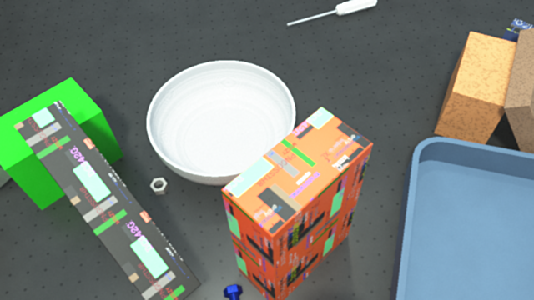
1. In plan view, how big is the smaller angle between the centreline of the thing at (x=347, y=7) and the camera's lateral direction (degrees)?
About 21 deg
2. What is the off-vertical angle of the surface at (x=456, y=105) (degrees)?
About 0 deg
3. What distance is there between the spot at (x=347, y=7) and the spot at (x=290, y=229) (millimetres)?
About 437 millimetres
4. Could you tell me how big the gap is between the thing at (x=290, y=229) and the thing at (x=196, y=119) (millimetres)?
About 46 millimetres
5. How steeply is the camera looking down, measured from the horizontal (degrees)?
About 55 deg
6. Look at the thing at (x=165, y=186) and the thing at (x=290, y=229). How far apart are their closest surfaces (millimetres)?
About 124 millimetres
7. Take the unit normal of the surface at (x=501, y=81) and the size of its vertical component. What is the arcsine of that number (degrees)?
About 90 deg
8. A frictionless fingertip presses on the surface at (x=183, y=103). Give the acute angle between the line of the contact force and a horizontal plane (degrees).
About 40 deg
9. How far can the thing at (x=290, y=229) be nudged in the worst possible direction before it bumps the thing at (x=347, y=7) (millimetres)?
About 281 millimetres
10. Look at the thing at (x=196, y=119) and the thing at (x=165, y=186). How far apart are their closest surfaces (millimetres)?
About 20 millimetres
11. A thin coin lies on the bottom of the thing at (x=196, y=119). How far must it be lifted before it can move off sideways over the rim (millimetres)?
About 49 millimetres
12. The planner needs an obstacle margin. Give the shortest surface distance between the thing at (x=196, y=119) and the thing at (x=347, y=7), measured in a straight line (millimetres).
About 137 millimetres
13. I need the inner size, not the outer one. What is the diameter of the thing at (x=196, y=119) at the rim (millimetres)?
About 155 millimetres
